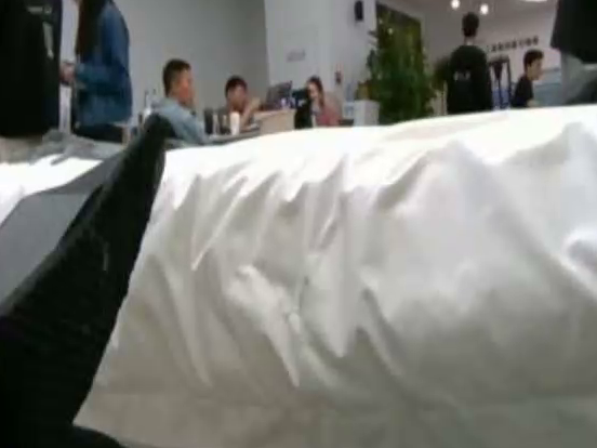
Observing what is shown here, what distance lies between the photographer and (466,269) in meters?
0.307

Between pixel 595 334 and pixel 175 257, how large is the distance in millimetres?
344

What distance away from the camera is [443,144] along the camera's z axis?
1.193ft

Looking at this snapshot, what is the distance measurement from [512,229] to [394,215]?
0.272 feet

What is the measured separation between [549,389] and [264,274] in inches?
8.68

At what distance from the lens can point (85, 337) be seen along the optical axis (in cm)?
9.5

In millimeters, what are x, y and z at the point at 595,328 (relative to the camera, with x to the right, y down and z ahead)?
(149, 40, 255)

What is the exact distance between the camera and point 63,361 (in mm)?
89

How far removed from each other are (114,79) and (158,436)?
87.75 inches

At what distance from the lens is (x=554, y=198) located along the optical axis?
0.287 metres

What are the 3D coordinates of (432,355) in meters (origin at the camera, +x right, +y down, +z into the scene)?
(0.079, 0.058, 0.312)

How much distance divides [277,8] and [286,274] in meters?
5.066

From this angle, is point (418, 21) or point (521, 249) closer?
point (521, 249)

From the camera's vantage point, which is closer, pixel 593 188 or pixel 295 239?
pixel 593 188

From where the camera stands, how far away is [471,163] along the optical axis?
0.335m

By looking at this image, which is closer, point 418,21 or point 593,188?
point 593,188

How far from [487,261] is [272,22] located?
5195 millimetres

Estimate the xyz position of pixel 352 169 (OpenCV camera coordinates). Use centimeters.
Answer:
(4.1, -3.1, 39.9)

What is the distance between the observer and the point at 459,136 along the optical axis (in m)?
0.363

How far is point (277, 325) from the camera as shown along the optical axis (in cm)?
40.2

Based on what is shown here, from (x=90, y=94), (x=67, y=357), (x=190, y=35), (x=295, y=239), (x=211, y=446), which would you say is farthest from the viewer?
(x=190, y=35)

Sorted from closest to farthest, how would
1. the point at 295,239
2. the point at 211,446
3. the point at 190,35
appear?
the point at 295,239, the point at 211,446, the point at 190,35

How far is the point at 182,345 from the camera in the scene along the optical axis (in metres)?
0.480
